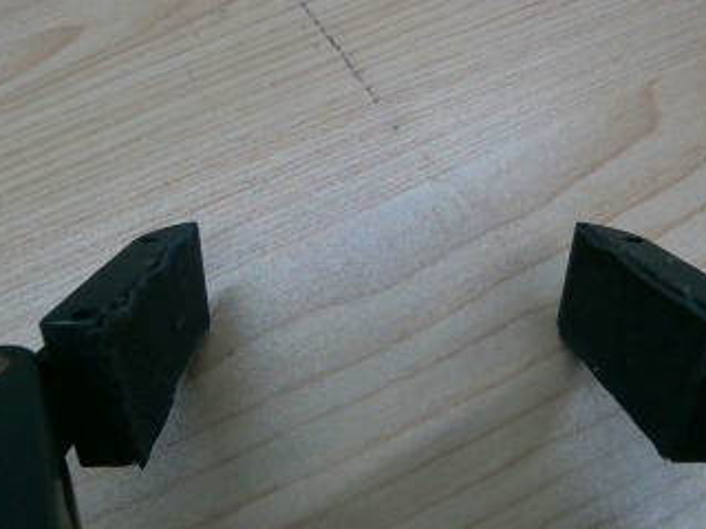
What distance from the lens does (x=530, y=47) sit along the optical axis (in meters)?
0.14

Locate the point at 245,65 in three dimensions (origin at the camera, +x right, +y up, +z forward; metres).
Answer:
(-0.030, 0.056, 0.134)

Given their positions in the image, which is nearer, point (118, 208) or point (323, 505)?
point (323, 505)

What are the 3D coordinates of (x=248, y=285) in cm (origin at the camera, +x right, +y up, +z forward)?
(-2.4, -0.5, 10.8)

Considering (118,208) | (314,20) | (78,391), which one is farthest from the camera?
(314,20)

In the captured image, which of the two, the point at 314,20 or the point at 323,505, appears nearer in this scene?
the point at 323,505

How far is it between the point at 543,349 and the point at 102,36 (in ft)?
0.48

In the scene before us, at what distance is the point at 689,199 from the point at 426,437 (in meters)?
0.09

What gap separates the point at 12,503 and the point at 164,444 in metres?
0.05

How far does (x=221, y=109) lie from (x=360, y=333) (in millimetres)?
72

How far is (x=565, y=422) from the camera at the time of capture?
0.322ft

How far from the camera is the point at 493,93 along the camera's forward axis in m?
0.13

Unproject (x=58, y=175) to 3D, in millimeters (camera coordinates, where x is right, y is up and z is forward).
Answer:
(-73, 22, 118)

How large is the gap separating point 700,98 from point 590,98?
32 millimetres

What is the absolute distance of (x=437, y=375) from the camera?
101mm

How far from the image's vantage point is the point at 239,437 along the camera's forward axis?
96 mm

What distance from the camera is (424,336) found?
0.10 m

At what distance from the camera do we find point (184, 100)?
0.13m

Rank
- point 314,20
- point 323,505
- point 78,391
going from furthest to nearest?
point 314,20 → point 323,505 → point 78,391

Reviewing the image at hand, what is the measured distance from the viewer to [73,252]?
0.361 ft

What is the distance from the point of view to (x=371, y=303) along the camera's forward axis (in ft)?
0.35

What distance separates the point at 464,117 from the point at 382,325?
6.2 centimetres

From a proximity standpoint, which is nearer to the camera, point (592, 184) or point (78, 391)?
point (78, 391)
